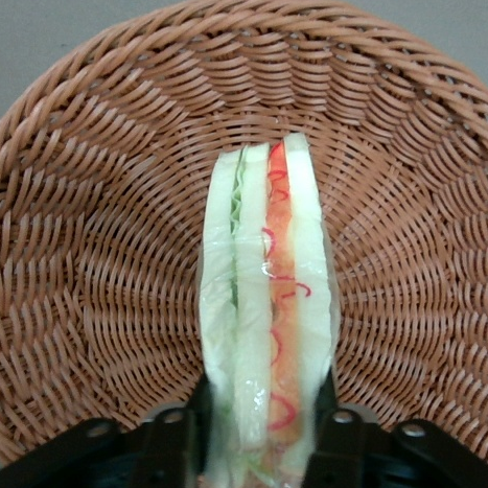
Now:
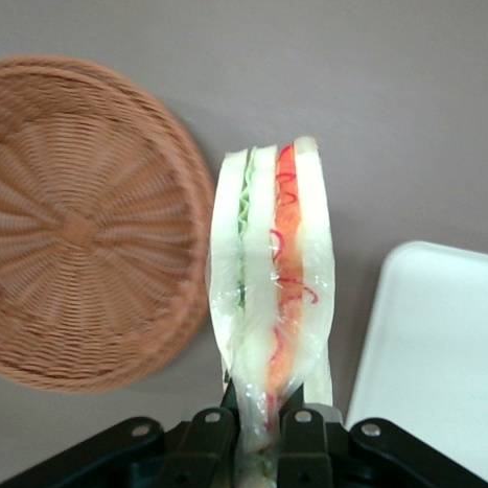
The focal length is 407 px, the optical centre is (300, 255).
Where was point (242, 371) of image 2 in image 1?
moved
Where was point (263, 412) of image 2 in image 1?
moved
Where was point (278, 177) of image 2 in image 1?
moved
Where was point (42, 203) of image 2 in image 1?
hidden
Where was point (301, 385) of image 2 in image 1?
moved
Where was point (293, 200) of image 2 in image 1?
moved
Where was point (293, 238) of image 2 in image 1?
moved
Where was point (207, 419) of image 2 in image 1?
on the gripper
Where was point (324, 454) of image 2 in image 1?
on the gripper
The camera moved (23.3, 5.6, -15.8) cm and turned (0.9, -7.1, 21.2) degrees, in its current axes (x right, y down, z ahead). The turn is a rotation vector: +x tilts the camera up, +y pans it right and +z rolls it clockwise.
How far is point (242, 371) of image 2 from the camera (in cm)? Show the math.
Match in image 1: it moved, so can't triangulate
Depth by eye ≈ 13.2 cm
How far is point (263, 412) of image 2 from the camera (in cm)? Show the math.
Match in image 1: it moved, so can't triangulate
Depth by eye ≈ 12.5 cm
